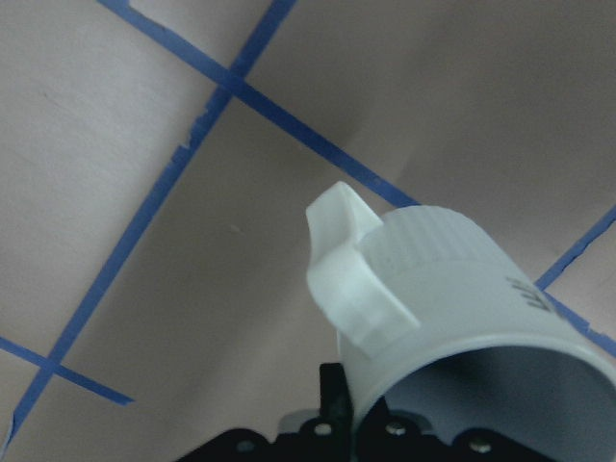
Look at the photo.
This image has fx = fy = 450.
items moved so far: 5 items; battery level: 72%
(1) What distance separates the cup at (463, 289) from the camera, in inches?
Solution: 5.0 inches
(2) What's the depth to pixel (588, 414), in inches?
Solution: 5.5 inches
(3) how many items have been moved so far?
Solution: 5 items have been moved so far.
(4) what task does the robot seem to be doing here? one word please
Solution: grasping
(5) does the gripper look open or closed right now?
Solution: closed on something
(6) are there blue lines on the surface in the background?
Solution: yes, there are
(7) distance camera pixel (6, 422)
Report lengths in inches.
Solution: 12.9 inches
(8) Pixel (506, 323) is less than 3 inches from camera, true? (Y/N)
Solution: N
